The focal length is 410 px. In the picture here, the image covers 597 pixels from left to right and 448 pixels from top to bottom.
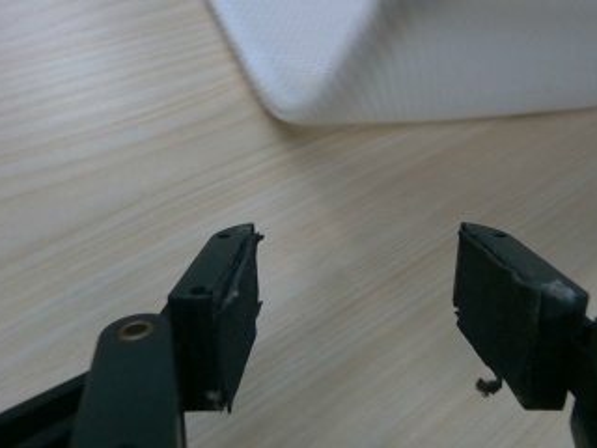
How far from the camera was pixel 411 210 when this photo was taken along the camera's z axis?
188 mm

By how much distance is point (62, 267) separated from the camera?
0.156 metres

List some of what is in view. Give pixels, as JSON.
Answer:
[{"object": "cloth", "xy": [489, 56]}]

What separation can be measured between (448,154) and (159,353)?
187 millimetres

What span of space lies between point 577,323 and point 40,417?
8.9cm

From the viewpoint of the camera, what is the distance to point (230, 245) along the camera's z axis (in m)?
0.089

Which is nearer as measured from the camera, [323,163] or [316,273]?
[316,273]

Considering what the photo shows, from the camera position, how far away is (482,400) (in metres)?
0.144

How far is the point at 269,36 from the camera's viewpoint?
0.744 ft

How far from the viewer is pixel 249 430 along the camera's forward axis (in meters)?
0.133

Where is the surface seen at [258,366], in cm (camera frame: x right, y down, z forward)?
(-1.4, 5.1, 14.5)

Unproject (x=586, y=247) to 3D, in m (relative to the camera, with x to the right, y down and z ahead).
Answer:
(0.139, 0.011, 0.186)

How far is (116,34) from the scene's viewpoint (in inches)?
8.98

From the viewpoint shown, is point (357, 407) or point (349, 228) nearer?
point (357, 407)

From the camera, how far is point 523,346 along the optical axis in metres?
0.072

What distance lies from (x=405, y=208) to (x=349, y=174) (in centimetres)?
3.1

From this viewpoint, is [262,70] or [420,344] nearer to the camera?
[420,344]

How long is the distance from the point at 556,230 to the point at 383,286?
97 millimetres
